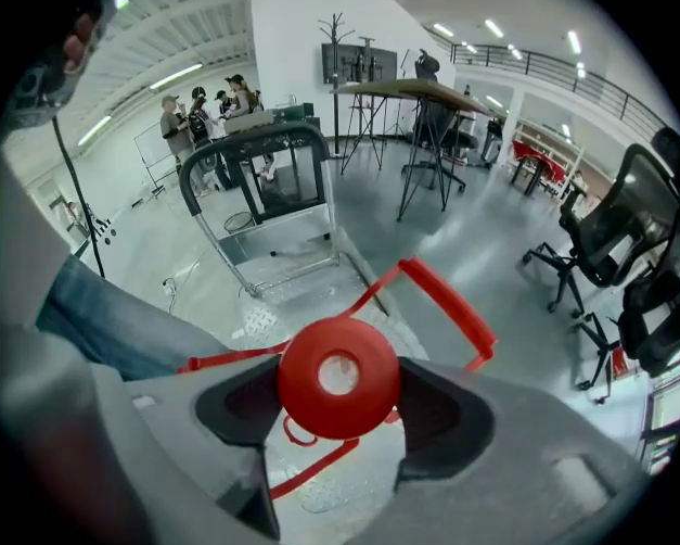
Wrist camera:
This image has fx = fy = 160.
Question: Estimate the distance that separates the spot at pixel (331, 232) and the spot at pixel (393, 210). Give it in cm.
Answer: Roughly 56 centimeters.

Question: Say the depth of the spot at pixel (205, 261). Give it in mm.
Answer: I'd say 1184 millimeters.

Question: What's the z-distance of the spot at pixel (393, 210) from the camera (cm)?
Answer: Roughly 104 centimeters.

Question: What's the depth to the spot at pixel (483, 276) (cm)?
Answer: About 69 centimeters from the camera.

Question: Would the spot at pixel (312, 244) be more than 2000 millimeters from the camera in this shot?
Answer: no

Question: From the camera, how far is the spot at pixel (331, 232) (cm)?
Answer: Maybe 73 centimeters.

